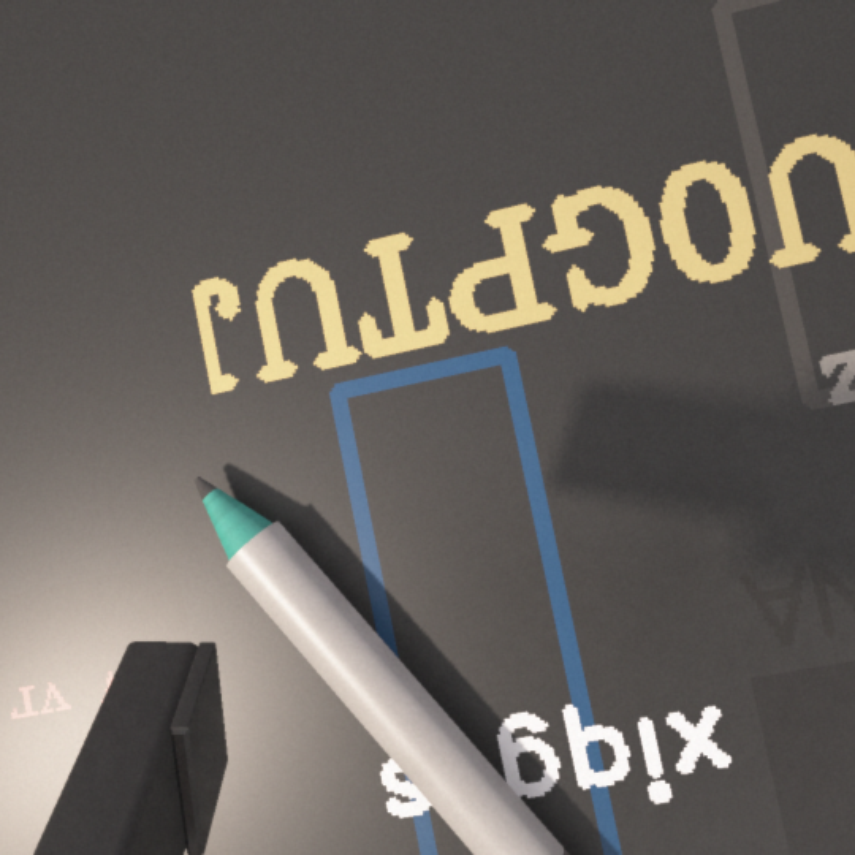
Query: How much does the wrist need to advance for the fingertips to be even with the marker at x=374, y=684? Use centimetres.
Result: 5.5 cm from the fingertips.
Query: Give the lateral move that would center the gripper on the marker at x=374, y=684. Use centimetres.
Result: 3.2 cm to the left or so.
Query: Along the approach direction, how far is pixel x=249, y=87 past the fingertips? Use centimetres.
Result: 12.8 cm more.
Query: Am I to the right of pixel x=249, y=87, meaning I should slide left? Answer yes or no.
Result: yes
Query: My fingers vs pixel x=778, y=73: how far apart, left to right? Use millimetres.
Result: My estimate is 49 mm to the right.
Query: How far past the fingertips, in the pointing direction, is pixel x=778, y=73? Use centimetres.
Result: Looks like 11.4 cm.
